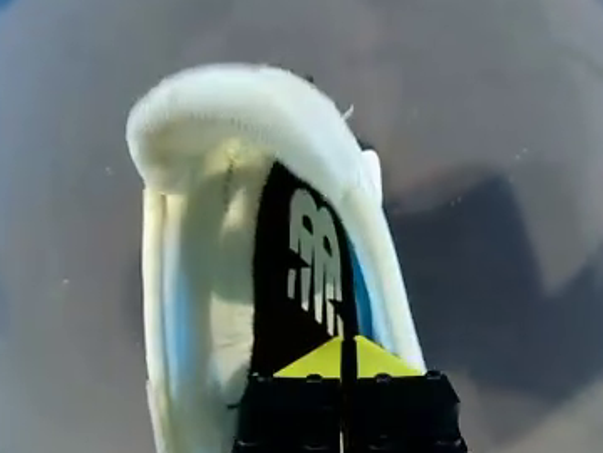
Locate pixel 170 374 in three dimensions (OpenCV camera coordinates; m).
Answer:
(-0.042, 0.046, 0.099)

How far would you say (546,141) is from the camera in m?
0.166

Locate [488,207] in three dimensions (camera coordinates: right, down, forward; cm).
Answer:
(9.9, -0.9, 17.1)

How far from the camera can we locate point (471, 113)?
0.169m

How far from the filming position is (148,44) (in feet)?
0.598

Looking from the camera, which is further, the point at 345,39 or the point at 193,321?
the point at 345,39

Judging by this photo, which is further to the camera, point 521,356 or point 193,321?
point 521,356

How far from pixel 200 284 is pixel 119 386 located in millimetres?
148

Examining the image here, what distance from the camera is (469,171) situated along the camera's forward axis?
171 millimetres

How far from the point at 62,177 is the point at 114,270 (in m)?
0.071

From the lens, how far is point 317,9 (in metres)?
0.174

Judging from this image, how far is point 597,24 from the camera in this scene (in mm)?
157

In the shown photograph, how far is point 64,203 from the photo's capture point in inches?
7.47

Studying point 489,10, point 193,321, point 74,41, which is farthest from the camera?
point 74,41

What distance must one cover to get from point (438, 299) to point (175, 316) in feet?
0.434

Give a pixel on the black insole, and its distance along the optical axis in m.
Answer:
(304,272), 0.121 m

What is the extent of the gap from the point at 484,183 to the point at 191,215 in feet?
0.485

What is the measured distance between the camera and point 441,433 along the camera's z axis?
0.205 ft
